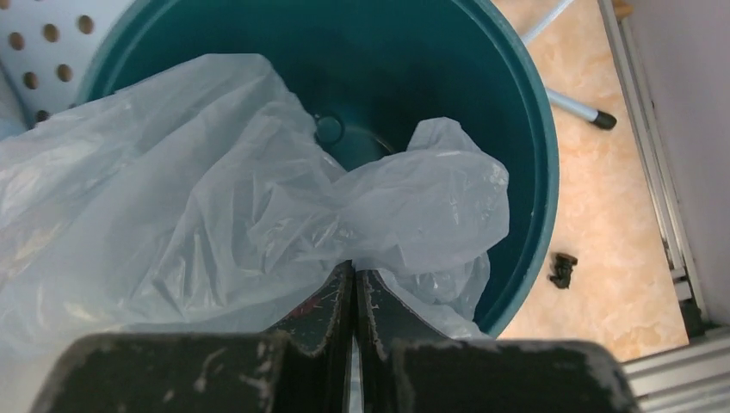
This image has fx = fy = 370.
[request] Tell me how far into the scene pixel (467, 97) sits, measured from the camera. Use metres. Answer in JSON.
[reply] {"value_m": 0.243}
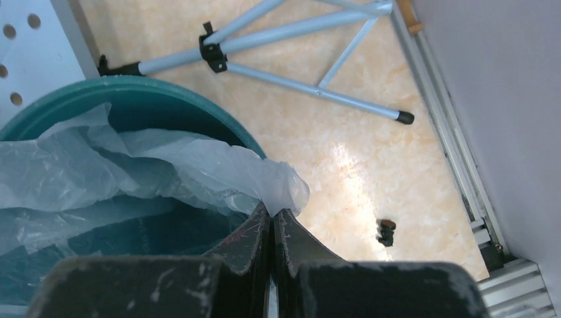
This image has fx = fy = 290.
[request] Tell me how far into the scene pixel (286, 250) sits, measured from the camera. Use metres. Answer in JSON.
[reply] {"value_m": 0.079}
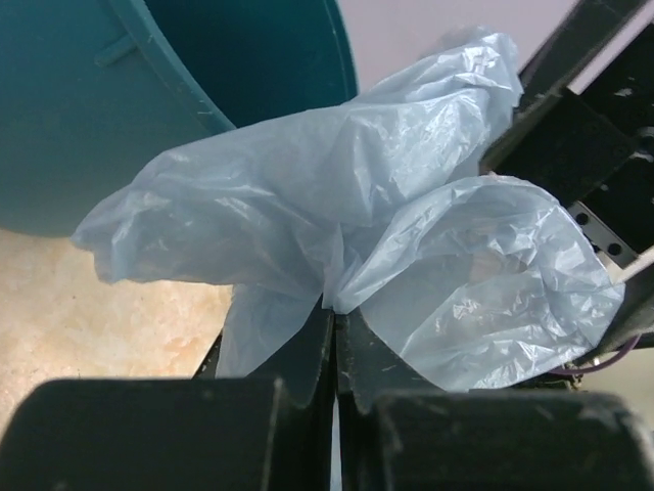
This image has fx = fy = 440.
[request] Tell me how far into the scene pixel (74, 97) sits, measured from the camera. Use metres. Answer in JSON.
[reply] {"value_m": 0.210}
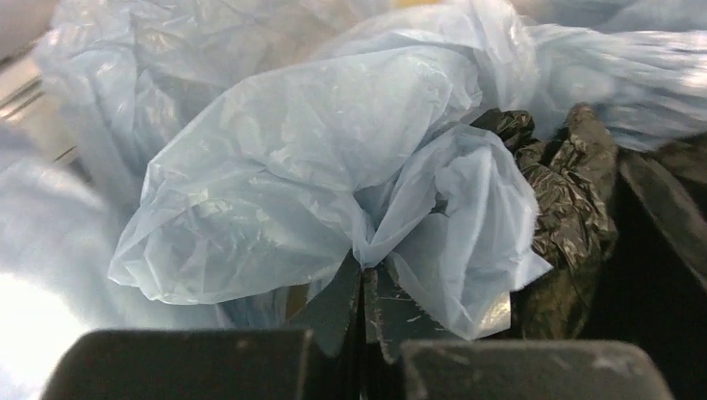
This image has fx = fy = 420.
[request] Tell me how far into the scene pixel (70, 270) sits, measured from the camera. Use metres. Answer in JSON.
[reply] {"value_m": 0.139}
